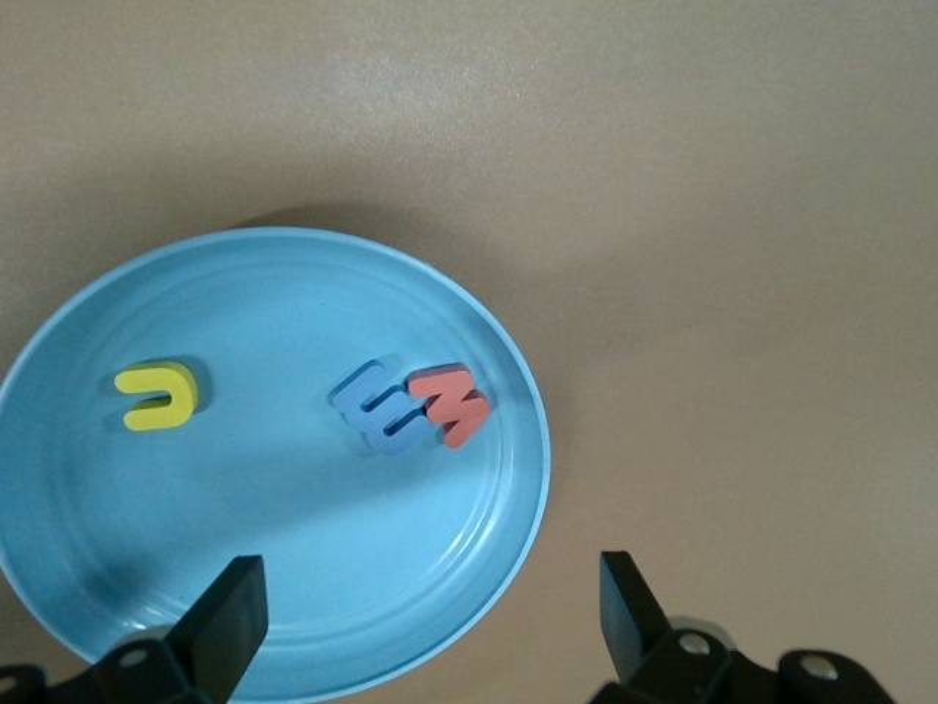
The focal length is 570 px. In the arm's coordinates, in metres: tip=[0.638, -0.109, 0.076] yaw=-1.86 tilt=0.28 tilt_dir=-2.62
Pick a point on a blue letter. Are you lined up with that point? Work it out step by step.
Blue letter: at (374, 409)
Where the gripper would land: (407, 449)
Offset right in the picture ≈ -0.013 m
Offset up in the picture ≈ 0.019 m
Picture right, in the arm's axes = (cos(yaw), sin(yaw)) = (cos(-1.86), sin(-1.86)) = (-0.285, -0.958)
Picture up, in the arm's axes = (-sin(yaw), cos(yaw)) = (0.958, -0.285)
Move = offset right × picture right + offset up × picture up = -0.013 × (-0.285, -0.958) + 0.019 × (0.958, -0.285) = (0.022, 0.007) m
New position = tip + move = (0.638, -0.109) + (0.022, 0.007) = (0.660, -0.102) m
Distance to move = √(0.022² + 0.007²) = 0.023 m
Lined up (within 0.02 m)? 0.023 ≥ 0.02, so no
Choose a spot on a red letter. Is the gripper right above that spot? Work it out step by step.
Red letter: at (450, 407)
Where the gripper would land: (407, 449)
Offset right in the picture ≈ 0.018 m
Offset up in the picture ≈ 0.018 m
Picture right, in the arm's axes = (cos(yaw), sin(yaw)) = (cos(-1.86), sin(-1.86)) = (-0.285, -0.958)
Picture up, in the arm's axes = (-sin(yaw), cos(yaw)) = (0.958, -0.285)
Move = offset right × picture right + offset up × picture up = 0.018 × (-0.285, -0.958) + 0.018 × (0.958, -0.285) = (0.012, -0.022) m
New position = tip + move = (0.638, -0.109) + (0.012, -0.022) = (0.650, -0.131) m
Distance to move = √(0.012² + (-0.022)²) = 0.025 m
Lined up (within 0.02 m)? 0.025 ≥ 0.02, so no
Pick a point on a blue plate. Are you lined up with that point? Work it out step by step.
Blue plate: at (441, 559)
Where the gripper would land: (407, 449)
Offset right in the picture ≈ 0.013 m
Offset up in the picture ≈ -0.058 m
Picture right, in the arm's axes = (cos(yaw), sin(yaw)) = (cos(-1.86), sin(-1.86)) = (-0.285, -0.958)
Picture up, in the arm's axes = (-sin(yaw), cos(yaw)) = (0.958, -0.285)
Move = offset right × picture right + offset up × picture up = 0.013 × (-0.285, -0.958) + (-0.058) × (0.958, -0.285) = (-0.059, 0.004) m
New position = tip + move = (0.638, -0.109) + (-0.059, 0.004) = (0.579, -0.105) m
Distance to move = √((-0.059)² + 0.004²) = 0.059 m
Lined up (within 0.02 m)? 0.059 ≥ 0.02, so no
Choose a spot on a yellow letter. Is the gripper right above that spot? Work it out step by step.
Yellow letter: at (183, 393)
Where the gripper would land: (407, 449)
Offset right in the picture ≈ -0.080 m
Offset up in the picture ≈ 0.033 m
Picture right, in the arm's axes = (cos(yaw), sin(yaw)) = (cos(-1.86), sin(-1.86)) = (-0.285, -0.958)
Picture up, in the arm's axes = (-sin(yaw), cos(yaw)) = (0.958, -0.285)
Move = offset right × picture right + offset up × picture up = -0.080 × (-0.285, -0.958) + 0.033 × (0.958, -0.285) = (0.054, 0.067) m
New position = tip + move = (0.638, -0.109) + (0.054, 0.067) = (0.692, -0.042) m
Distance to move = √(0.054² + 0.067²) = 0.086 m
Lined up (within 0.02 m)? 0.086 ≥ 0.02, so no
